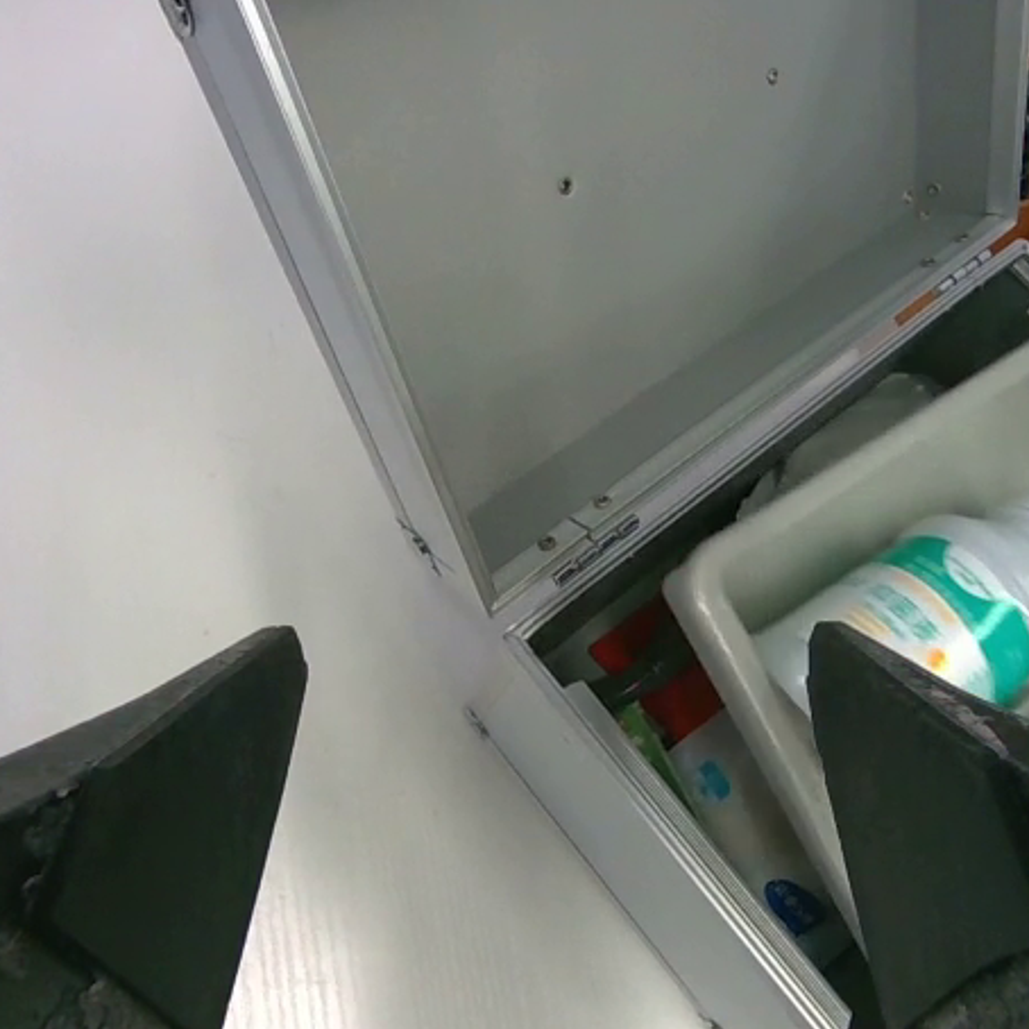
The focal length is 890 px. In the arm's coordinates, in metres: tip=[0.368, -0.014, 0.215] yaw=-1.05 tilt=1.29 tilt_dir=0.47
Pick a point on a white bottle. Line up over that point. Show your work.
White bottle: pixel (971, 597)
Going straight down, the gripper lands at: (465, 787)
Error right in the picture ≈ 0.102 m
Error up in the picture ≈ 0.022 m
Picture right, in the arm's axes = (cos(yaw), sin(yaw)) = (cos(-1.05), sin(-1.05)) = (0.498, -0.867)
Picture up, in the arm's axes = (-sin(yaw), cos(yaw)) = (0.867, 0.498)
Move = error right × picture right + error up × picture up = 0.102 × (0.498, -0.867) + 0.022 × (0.867, 0.498) = (0.070, -0.077) m
Target = tip + move = (0.368, -0.014) + (0.070, -0.077) = (0.438, -0.091) m
Distance to move = √(0.070² + (-0.077)²) = 0.104 m
Lined up before moving (within 0.02 m)? 0.104 ≥ 0.02, so no
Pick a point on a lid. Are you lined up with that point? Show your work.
Lid: pixel (628, 207)
Going straight down, the gripper lands at: (465, 787)
Error right in the picture ≈ 0.031 m
Error up in the picture ≈ 0.144 m
Picture right, in the arm's axes = (cos(yaw), sin(yaw)) = (cos(-1.05), sin(-1.05)) = (0.498, -0.867)
Picture up, in the arm's axes = (-sin(yaw), cos(yaw)) = (0.867, 0.498)
Move = error right × picture right + error up × picture up = 0.031 × (0.498, -0.867) + 0.144 × (0.867, 0.498) = (0.140, 0.045) m
Target = tip + move = (0.368, -0.014) + (0.140, 0.045) = (0.508, 0.031) m
Distance to move = √(0.140² + 0.045²) = 0.147 m
Lined up (within 0.02 m)? 0.147 ≥ 0.02, so no
